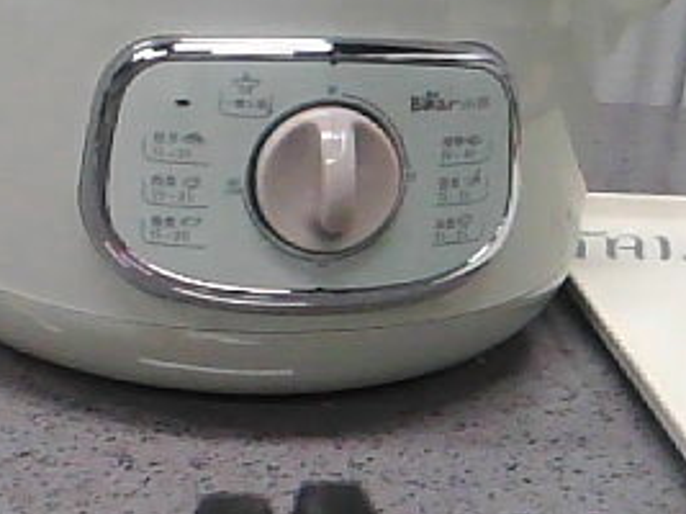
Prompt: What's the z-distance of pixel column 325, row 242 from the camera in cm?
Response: Approx. 34 centimetres

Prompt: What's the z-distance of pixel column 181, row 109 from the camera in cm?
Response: Approx. 32 centimetres

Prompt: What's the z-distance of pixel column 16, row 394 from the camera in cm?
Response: Approx. 38 centimetres

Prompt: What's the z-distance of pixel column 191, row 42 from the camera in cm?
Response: Approx. 32 centimetres

